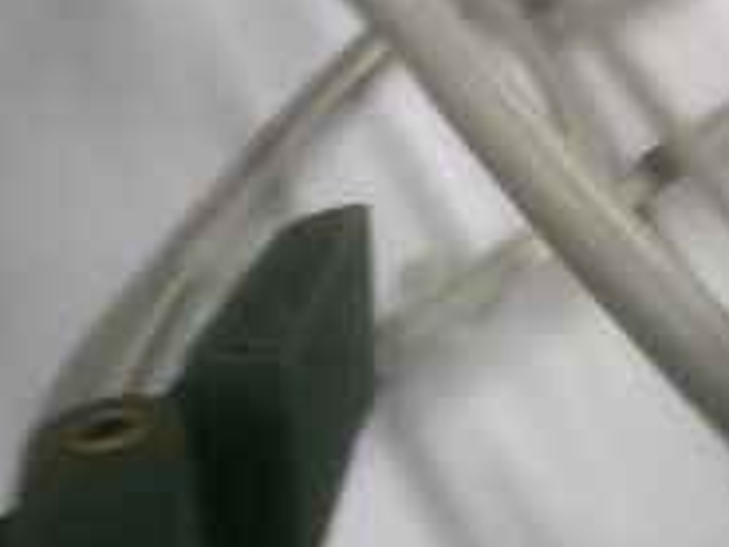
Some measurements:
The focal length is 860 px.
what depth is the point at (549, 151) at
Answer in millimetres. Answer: About 107 mm
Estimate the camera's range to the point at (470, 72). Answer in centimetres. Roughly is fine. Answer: About 11 cm
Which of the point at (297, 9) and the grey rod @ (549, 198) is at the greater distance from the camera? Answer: The point at (297, 9)
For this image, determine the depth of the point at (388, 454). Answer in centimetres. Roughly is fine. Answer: About 21 cm
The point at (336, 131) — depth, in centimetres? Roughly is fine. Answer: About 24 cm
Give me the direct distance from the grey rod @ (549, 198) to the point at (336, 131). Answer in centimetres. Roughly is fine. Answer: About 15 cm
